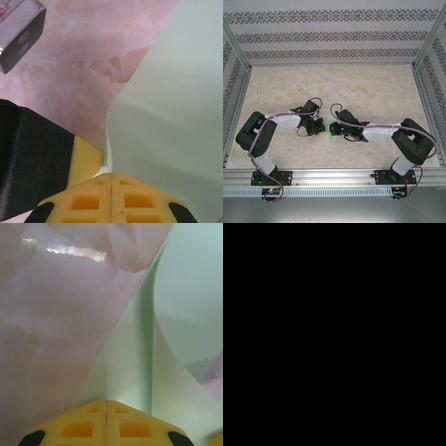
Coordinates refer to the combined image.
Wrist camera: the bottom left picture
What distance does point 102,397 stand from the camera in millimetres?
92

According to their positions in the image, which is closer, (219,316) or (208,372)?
(219,316)

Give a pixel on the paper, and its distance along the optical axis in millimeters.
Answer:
[189,290], 93 millimeters

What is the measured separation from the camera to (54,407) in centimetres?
7.9

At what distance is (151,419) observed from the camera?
0.072 m

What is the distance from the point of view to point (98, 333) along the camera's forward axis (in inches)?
2.93

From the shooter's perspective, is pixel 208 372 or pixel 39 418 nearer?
pixel 39 418

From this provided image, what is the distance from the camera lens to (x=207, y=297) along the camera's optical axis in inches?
4.10

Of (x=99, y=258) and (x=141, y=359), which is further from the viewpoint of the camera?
(x=141, y=359)

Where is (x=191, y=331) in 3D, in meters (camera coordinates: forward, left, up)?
(0.112, -0.045, 0.002)

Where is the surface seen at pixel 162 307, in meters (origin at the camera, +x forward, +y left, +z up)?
(0.088, -0.022, 0.012)

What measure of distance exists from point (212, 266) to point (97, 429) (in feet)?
0.286

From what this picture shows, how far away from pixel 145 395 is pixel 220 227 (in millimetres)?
89

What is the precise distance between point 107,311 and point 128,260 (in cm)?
1.9

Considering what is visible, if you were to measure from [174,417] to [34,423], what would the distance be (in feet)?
0.261

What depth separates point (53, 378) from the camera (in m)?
0.072

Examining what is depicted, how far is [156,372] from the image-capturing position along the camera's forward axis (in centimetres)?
10.7

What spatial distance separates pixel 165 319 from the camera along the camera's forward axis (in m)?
0.093
